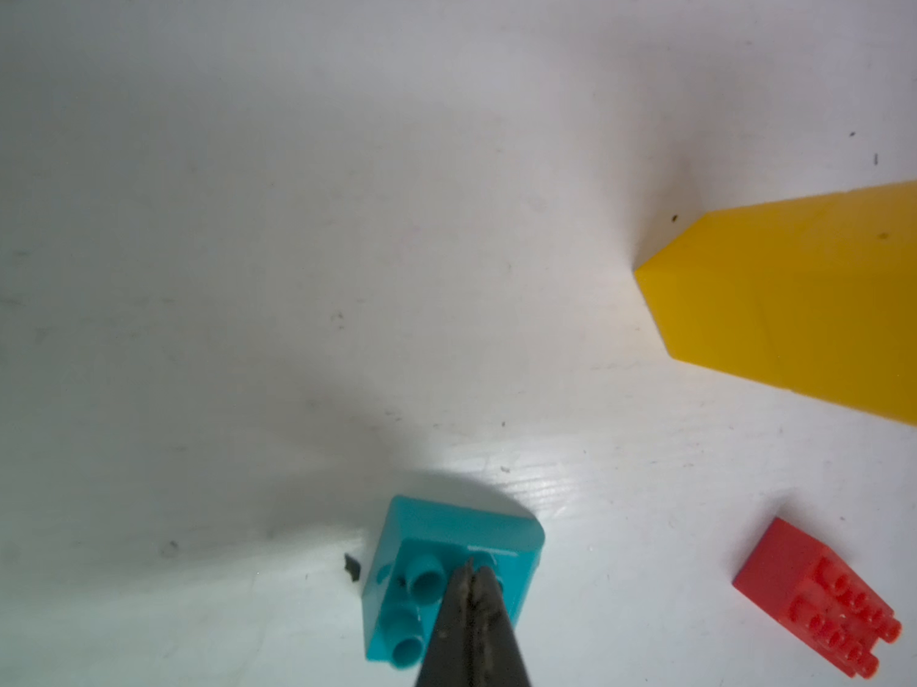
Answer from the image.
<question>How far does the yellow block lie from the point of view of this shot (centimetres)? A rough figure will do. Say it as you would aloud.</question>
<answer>Seven centimetres</answer>
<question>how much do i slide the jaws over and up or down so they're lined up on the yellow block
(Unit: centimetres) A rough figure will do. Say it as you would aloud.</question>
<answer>Seven centimetres right, six centimetres up</answer>
